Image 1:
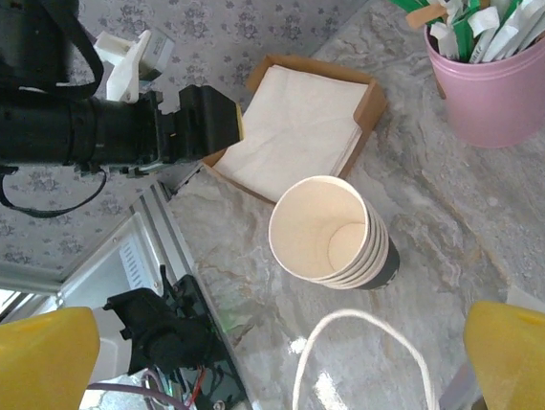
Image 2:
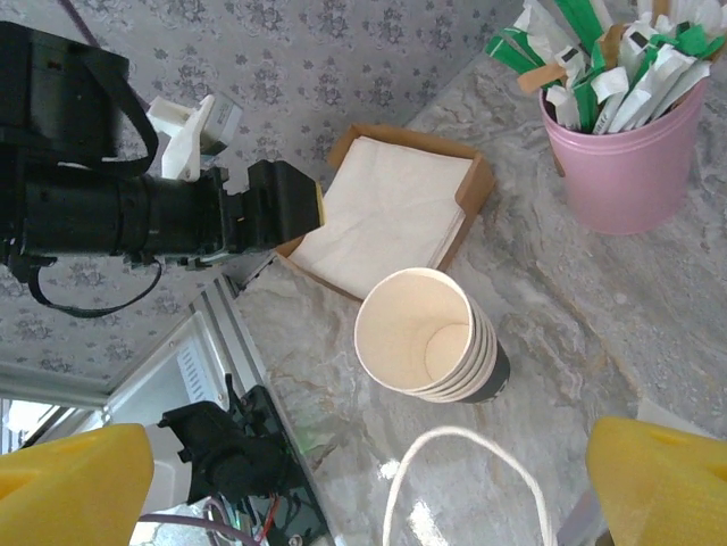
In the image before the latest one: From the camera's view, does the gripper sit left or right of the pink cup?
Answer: left
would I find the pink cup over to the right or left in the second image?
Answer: right
